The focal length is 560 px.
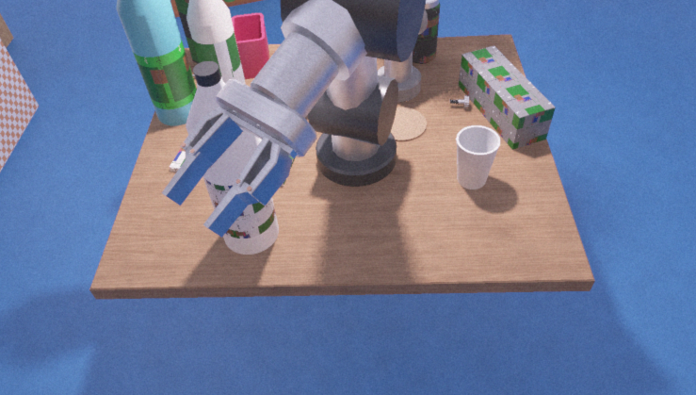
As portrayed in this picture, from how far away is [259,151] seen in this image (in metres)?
0.502

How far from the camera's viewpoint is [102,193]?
6.008ft

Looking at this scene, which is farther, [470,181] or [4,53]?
[4,53]

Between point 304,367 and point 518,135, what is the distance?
78.6 centimetres

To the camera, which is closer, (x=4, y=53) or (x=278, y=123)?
(x=278, y=123)

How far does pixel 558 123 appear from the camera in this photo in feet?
6.408

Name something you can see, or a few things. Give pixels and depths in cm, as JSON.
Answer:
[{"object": "box", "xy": [505, 97], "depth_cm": 97.7}, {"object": "cup", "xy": [476, 163], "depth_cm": 88.2}, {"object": "bin", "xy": [250, 49], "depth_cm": 112.4}, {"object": "coaster", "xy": [408, 124], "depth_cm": 104.7}]

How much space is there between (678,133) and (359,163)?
144.8cm

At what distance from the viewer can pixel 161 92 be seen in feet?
3.364

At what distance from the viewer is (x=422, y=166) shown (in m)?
0.978

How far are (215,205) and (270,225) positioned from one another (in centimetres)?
9.3

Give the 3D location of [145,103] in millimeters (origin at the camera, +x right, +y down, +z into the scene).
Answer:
(-776, -361, 2145)

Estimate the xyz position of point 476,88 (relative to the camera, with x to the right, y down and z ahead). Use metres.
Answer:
(0.238, -0.203, 1.055)

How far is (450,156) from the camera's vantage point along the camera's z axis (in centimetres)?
99.0

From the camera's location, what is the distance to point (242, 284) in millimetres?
831

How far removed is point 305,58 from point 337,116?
0.355 meters

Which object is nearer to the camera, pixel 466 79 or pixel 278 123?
pixel 278 123

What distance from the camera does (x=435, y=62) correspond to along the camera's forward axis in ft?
3.872
